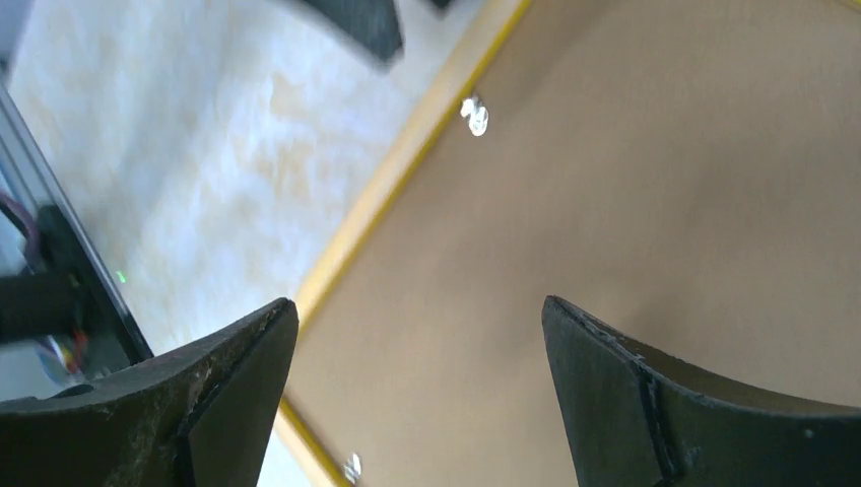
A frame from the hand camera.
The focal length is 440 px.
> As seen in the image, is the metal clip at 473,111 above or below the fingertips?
Above.
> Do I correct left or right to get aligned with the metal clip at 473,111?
Right.
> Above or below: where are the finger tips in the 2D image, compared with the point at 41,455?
Above.
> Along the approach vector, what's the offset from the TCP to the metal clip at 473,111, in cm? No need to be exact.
10 cm.
